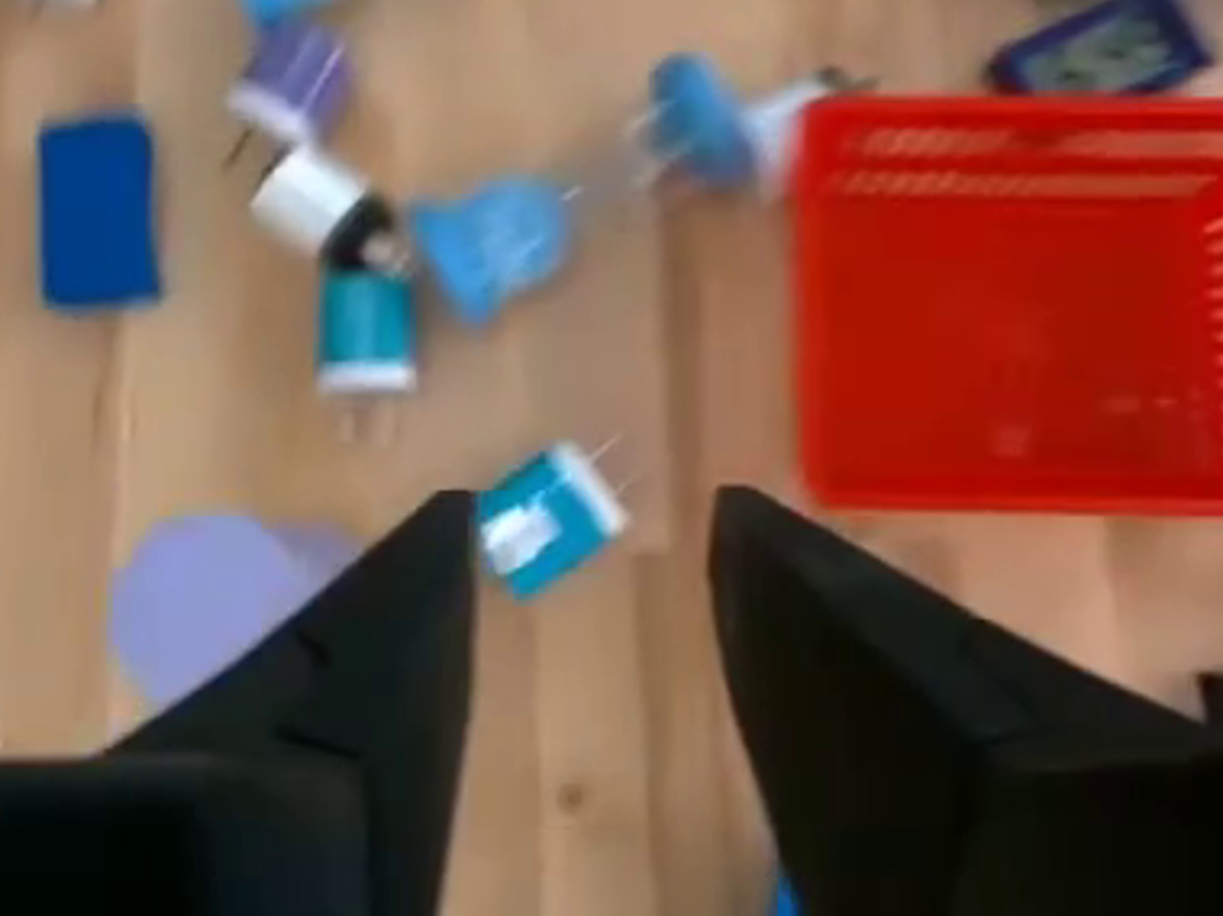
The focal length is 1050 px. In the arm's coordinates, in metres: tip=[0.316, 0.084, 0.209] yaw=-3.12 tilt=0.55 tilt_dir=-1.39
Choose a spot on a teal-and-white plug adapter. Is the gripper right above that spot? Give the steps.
Teal-and-white plug adapter: pixel (546, 517)
Spot straight below the gripper: (619, 555)
Error right in the image ≈ -0.021 m
Error up in the image ≈ 0.010 m
Image right, in the arm's axes = (cos(yaw), sin(yaw)) = (cos(-3.12), sin(-3.12)) = (-1.000, -0.022)
Image up, in the arm's axes = (-sin(yaw), cos(yaw)) = (0.022, -1.000)
Move = error right × image right + error up × image up = -0.021 × (-1.000, -0.022) + 0.010 × (0.022, -1.000) = (0.021, -0.010) m
Goal = tip + move = (0.316, 0.084) + (0.021, -0.010) = (0.337, 0.074) m
Distance to move = √(0.021² + (-0.010)²) = 0.023 m
Lined up (within 0.02 m)? 0.023 ≥ 0.02, so no
